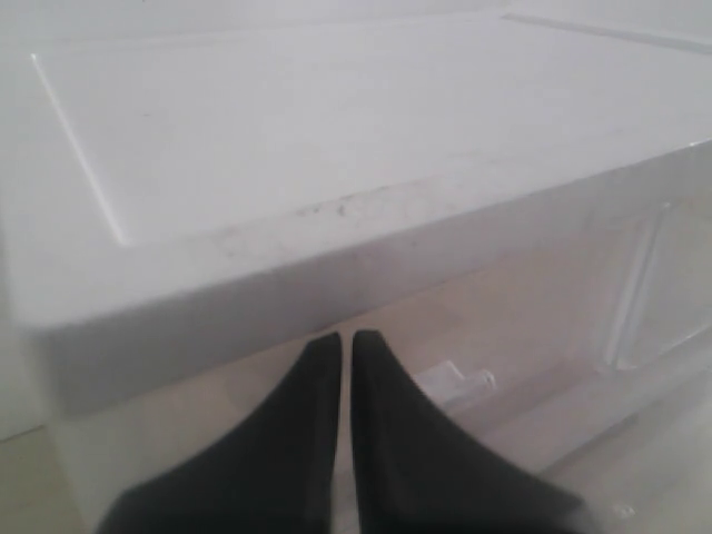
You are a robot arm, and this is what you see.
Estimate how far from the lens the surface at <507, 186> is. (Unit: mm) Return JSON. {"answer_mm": 127}
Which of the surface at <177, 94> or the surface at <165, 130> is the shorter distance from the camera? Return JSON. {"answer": "surface at <165, 130>"}
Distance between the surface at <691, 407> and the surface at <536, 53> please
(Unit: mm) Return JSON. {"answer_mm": 239}
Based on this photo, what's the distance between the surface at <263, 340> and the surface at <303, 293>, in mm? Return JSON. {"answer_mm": 11}
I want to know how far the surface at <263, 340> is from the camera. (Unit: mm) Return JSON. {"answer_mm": 101}
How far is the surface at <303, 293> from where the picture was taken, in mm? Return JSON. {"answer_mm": 102}
